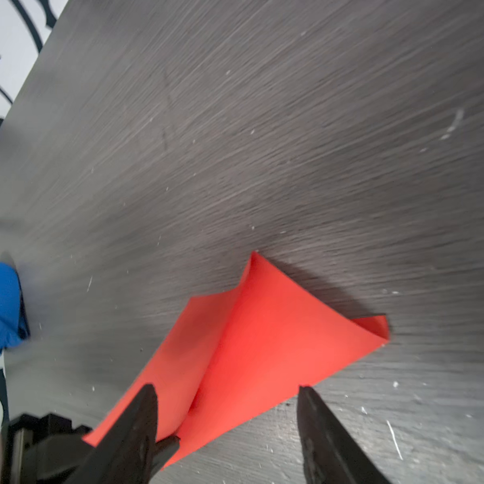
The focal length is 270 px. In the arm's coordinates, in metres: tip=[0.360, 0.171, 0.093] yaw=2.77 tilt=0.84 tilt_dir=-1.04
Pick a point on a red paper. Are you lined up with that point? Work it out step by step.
Red paper: pixel (256, 340)
Spot straight below the gripper: (312, 343)
Error right in the image ≈ -0.035 m
Error up in the image ≈ -0.005 m
Image right, in the arm's axes = (cos(yaw), sin(yaw)) = (cos(2.77), sin(2.77)) = (-0.932, 0.363)
Image up, in the arm's axes = (-sin(yaw), cos(yaw)) = (-0.363, -0.932)
Move = error right × image right + error up × image up = -0.035 × (-0.932, 0.363) + (-0.005) × (-0.363, -0.932) = (0.034, -0.008) m
Goal = tip + move = (0.360, 0.171) + (0.034, -0.008) = (0.394, 0.163) m
Length of the move = √(0.034² + (-0.008)²) = 0.035 m
Lined up (within 0.02 m)? 0.035 ≥ 0.02, so no
